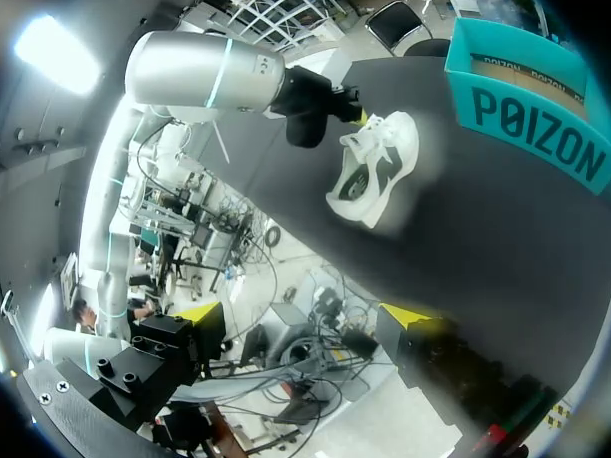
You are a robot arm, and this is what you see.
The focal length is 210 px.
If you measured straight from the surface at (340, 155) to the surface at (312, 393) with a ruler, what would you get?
roughly 1.070 m
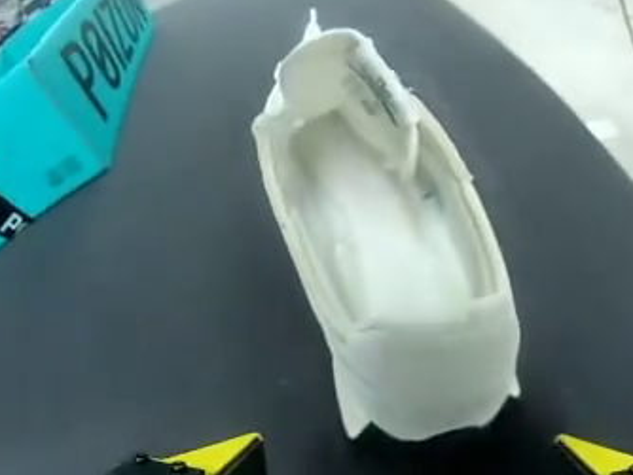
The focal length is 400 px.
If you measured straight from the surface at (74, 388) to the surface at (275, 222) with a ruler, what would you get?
roughly 0.203 m
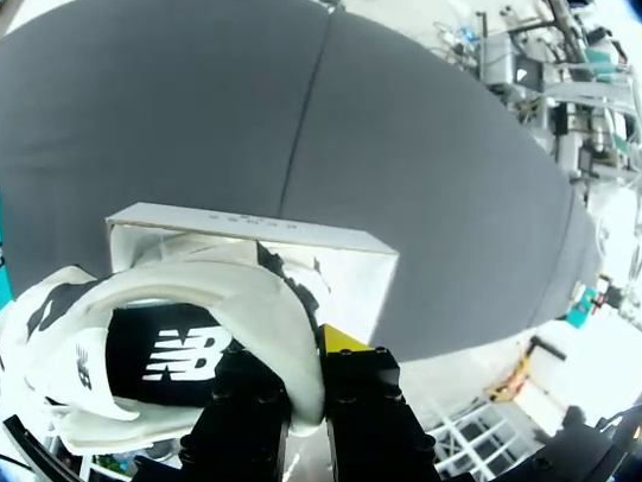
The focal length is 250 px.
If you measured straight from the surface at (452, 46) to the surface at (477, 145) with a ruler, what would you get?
roughly 1.294 m
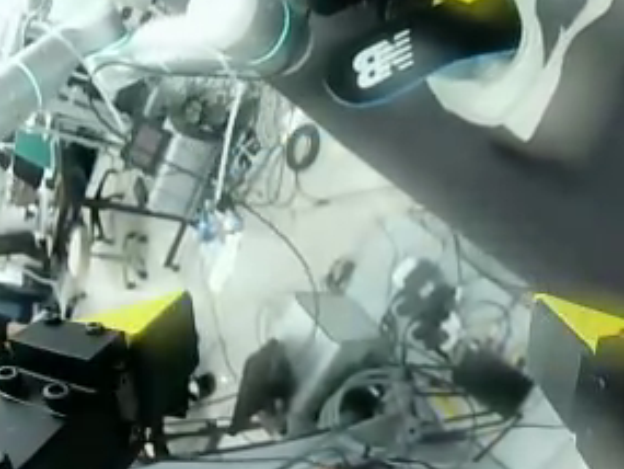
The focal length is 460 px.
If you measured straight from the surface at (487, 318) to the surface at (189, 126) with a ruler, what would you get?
roughly 1.676 m
